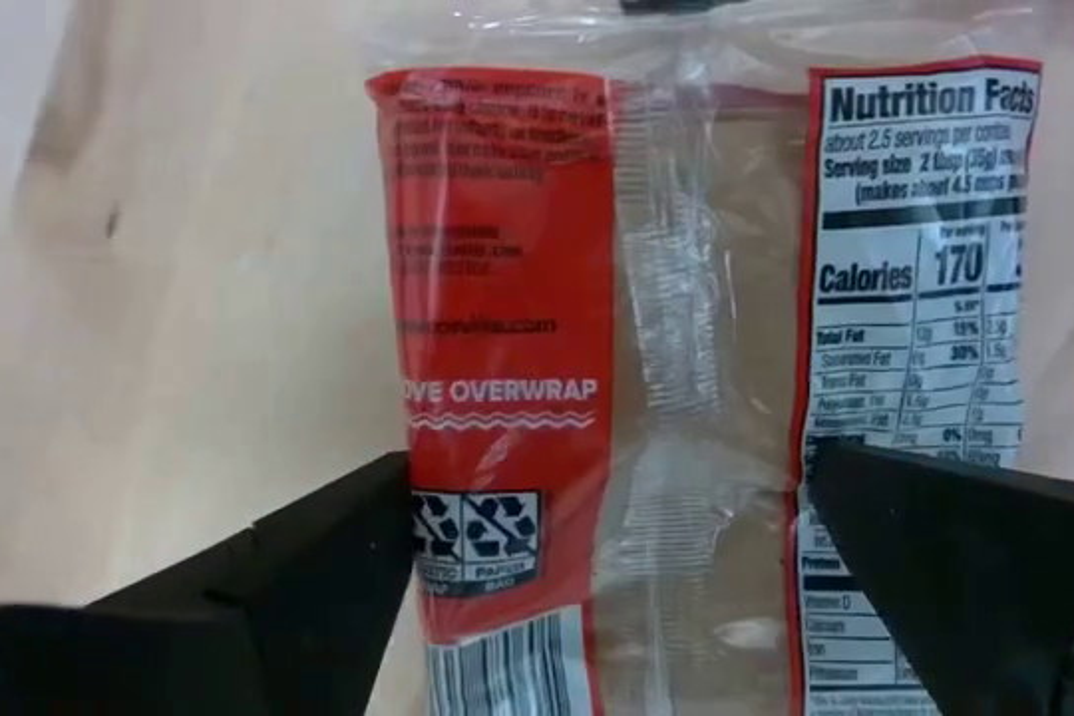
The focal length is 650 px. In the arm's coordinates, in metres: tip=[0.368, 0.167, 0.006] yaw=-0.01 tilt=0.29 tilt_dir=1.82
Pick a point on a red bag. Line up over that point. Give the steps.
Red bag: pixel (695, 358)
Spot straight below the gripper: (619, 477)
Gap right in the picture ≈ 0.012 m
Gap up in the picture ≈ 0.021 m
Picture right, in the arm's axes = (cos(yaw), sin(yaw)) = (cos(-0.01), sin(-0.01)) = (1.000, -0.010)
Picture up, in the arm's axes = (-sin(yaw), cos(yaw)) = (0.010, 1.000)
Move = gap right × picture right + gap up × picture up = 0.012 × (1.000, -0.010) + 0.021 × (0.010, 1.000) = (0.012, 0.021) m
Target = tip + move = (0.368, 0.167) + (0.012, 0.021) = (0.380, 0.188) m
Length of the move = √(0.012² + 0.021²) = 0.024 m
Lined up before moving (within 0.02 m)? 0.024 ≥ 0.02, so no
